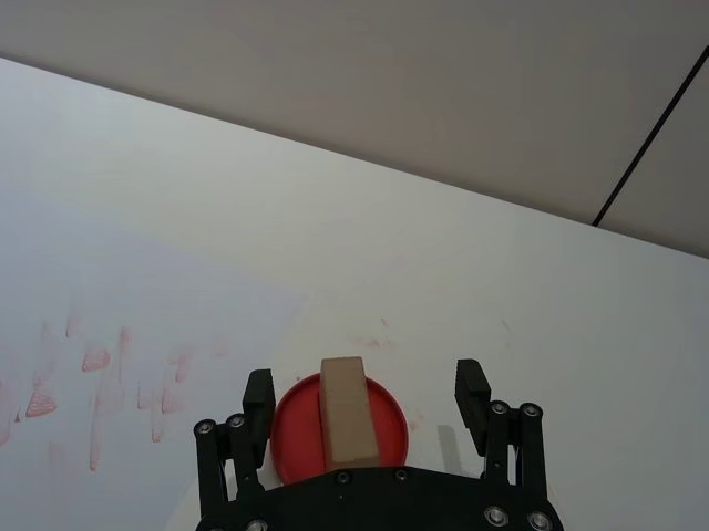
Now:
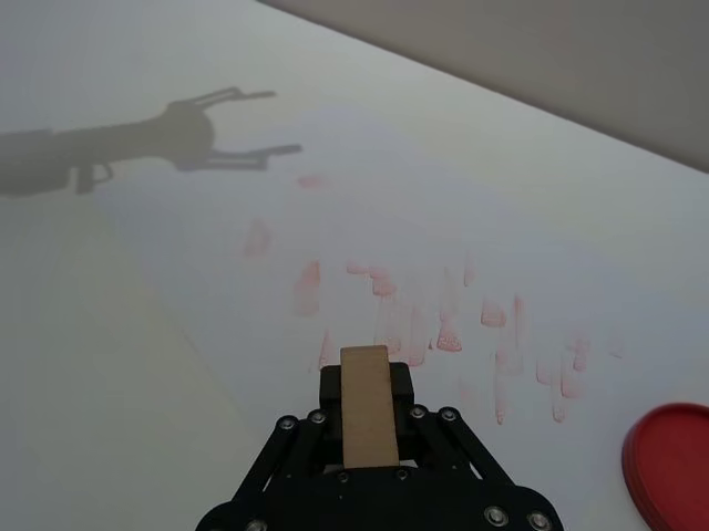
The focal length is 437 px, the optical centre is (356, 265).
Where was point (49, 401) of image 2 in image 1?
out of view
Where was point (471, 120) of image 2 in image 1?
[169, 144]
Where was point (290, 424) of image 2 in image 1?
on the gripper
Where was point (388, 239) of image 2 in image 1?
[69, 286]
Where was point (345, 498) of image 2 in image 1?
on the gripper
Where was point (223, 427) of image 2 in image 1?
out of view
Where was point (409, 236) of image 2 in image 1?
[93, 277]
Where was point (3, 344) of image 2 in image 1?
out of view
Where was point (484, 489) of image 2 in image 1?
on the gripper
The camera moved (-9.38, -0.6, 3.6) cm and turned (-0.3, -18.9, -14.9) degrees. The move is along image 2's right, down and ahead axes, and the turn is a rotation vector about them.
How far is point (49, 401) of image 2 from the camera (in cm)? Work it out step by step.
In image 1: out of view, so can't triangulate
Depth ≈ 18.7 cm
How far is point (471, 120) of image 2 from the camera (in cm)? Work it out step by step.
In image 1: (169, 144)
Lens distortion: small
With the camera's turn undone = (169, 144) rotated by (0.3, 18.9, 14.9) degrees = (356, 127)
Disparity in x = 356 − 471 = -115 px
Pixels from centre = 356 − 356 = 0 px
Depth = (focal length × move right − pixels from centre × move ahead) / disparity = (437 × (-9.38) − 0 × 3.6) / (-115) = (-4099.06 − 0) / (-115) = -4099.06 / (-115) = 35.6 cm
